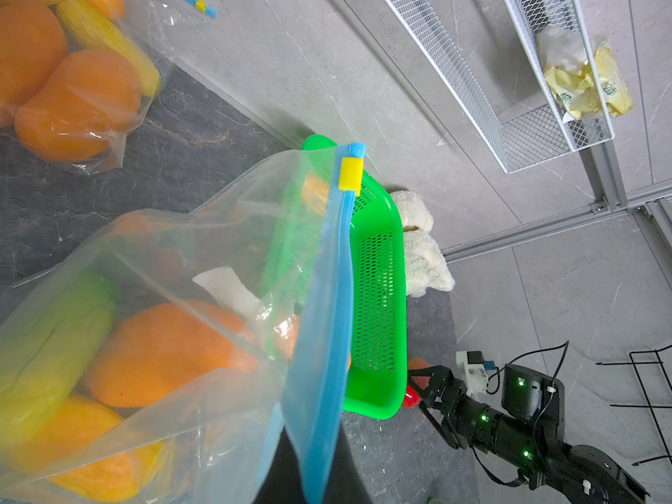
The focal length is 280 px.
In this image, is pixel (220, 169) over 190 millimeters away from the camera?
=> Yep.
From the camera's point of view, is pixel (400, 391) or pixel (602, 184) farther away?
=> Between pixel (602, 184) and pixel (400, 391), the object deeper in the scene is pixel (602, 184).
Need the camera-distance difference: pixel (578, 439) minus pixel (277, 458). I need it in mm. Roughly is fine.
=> Taking pixel (277, 458) as the reference, pixel (578, 439) is farther away by 616 millimeters.
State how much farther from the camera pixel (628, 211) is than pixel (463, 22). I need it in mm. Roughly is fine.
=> Taking pixel (463, 22) as the reference, pixel (628, 211) is farther away by 330 millimeters.
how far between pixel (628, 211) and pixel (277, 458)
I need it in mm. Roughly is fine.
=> Measured point to point, pixel (628, 211) and pixel (277, 458) are 979 millimeters apart.
